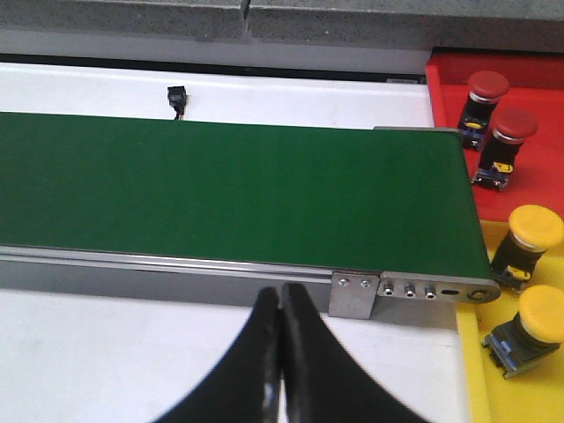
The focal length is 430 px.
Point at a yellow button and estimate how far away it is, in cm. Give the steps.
Position in the image: (541, 301)
Edges: (541, 285), (541, 340)
Size in pixels = 340 - 285 = 55 px
True size ~ 3.5 cm
Depth = focal length * true size / size in pixels = 430 * 3.5 / 55 = 27.4 cm
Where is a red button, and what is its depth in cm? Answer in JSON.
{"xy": [488, 84], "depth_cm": 41.8}
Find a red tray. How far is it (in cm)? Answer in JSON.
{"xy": [535, 77], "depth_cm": 51.7}
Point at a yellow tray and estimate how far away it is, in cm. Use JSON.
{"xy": [530, 397], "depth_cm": 31.0}
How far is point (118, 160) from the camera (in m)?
0.379
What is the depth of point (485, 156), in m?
0.414
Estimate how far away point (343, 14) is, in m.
0.483
